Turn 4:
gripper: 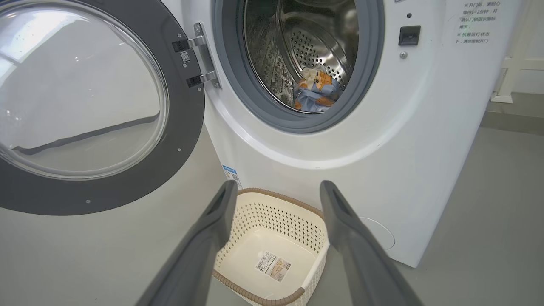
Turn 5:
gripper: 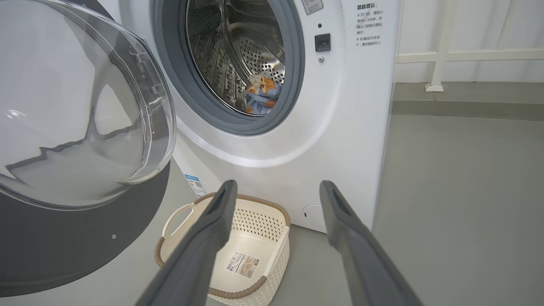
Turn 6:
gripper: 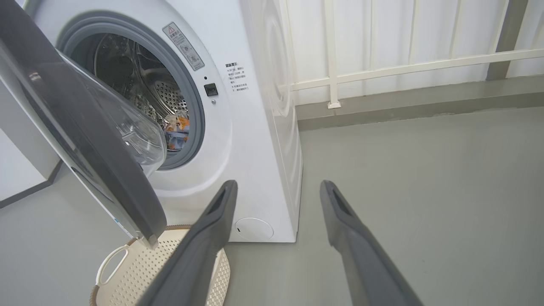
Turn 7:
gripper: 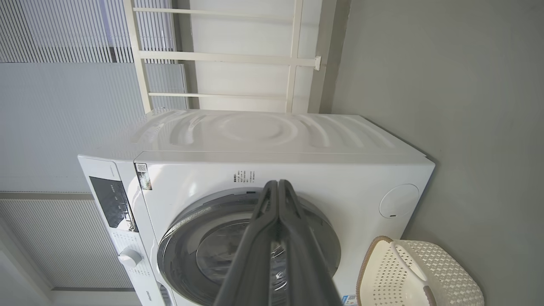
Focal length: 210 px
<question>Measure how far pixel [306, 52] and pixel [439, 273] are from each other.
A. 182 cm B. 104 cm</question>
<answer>B.</answer>
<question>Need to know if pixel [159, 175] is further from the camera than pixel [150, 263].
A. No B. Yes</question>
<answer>A.</answer>
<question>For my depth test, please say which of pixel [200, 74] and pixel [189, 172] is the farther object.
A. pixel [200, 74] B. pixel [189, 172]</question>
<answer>A.</answer>
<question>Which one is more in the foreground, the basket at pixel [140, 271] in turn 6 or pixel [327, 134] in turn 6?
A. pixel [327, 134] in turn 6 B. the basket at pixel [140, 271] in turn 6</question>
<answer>B.</answer>
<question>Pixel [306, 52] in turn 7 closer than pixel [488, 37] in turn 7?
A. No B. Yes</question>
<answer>A.</answer>
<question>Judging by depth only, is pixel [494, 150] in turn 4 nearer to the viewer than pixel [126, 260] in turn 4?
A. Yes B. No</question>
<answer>B.</answer>
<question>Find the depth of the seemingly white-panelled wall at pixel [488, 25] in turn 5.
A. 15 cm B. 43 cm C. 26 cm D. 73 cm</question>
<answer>D.</answer>
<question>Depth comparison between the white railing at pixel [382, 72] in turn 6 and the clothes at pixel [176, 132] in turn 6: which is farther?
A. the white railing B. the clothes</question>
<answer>A.</answer>
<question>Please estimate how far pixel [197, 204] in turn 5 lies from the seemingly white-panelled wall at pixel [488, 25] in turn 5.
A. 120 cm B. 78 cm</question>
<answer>A.</answer>
